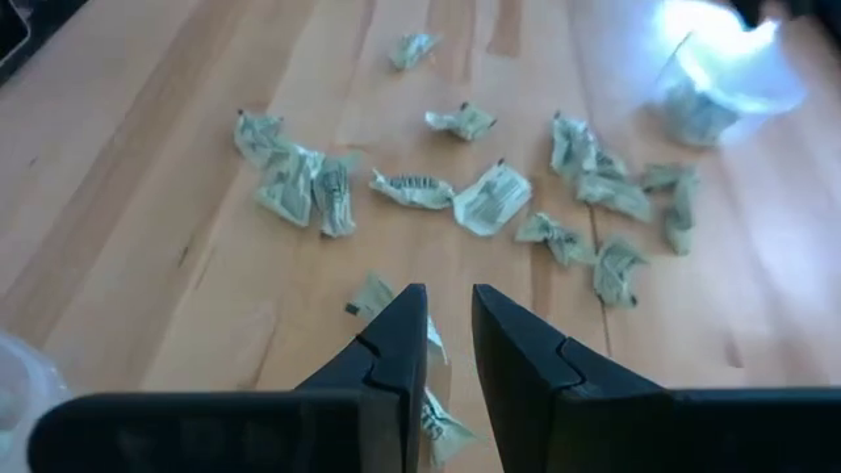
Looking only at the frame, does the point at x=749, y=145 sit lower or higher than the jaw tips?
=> higher
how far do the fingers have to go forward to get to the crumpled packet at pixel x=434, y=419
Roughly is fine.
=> 2 inches
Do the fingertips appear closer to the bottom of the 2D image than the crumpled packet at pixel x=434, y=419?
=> no
